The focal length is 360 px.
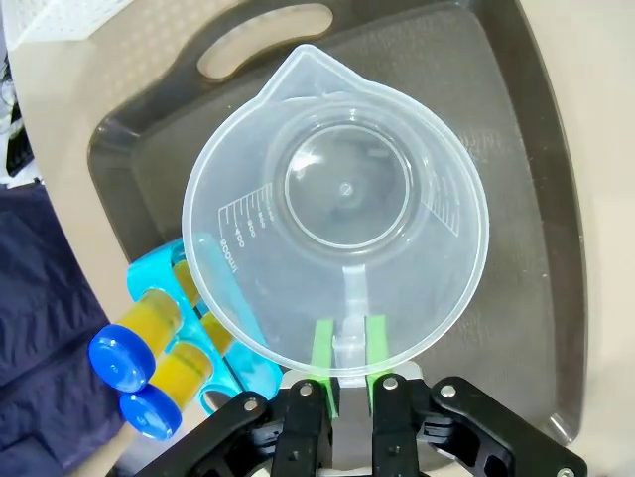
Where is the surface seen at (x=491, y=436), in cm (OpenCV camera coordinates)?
(4.4, 4.9, 7.6)

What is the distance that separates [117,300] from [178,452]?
9.59 inches

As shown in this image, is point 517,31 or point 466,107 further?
point 466,107

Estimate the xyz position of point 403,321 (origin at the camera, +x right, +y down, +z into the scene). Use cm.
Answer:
(3.0, 2.8, 12.6)

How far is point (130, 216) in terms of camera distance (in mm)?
227

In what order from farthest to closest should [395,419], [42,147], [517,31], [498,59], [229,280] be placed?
1. [42,147]
2. [498,59]
3. [517,31]
4. [229,280]
5. [395,419]

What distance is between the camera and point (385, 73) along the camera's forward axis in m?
0.19

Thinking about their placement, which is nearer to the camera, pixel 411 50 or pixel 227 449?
pixel 227 449

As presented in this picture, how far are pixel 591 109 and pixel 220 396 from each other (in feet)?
1.03

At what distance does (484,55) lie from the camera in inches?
7.02

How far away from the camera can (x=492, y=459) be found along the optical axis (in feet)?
0.25

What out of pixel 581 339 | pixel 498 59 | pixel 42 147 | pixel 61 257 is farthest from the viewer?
pixel 61 257

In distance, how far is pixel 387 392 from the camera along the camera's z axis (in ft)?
0.32

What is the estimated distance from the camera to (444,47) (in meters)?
0.18

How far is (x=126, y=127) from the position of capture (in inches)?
8.37

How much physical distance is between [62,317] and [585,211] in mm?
461

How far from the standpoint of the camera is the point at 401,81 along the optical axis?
7.55 inches

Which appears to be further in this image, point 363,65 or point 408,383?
point 363,65

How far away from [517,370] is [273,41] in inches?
11.50

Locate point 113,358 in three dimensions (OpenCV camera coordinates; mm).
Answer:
(-95, 52, 142)

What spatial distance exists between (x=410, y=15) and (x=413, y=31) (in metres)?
0.01

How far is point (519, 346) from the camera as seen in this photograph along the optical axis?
0.24m

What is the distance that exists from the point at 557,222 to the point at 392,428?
0.595 feet
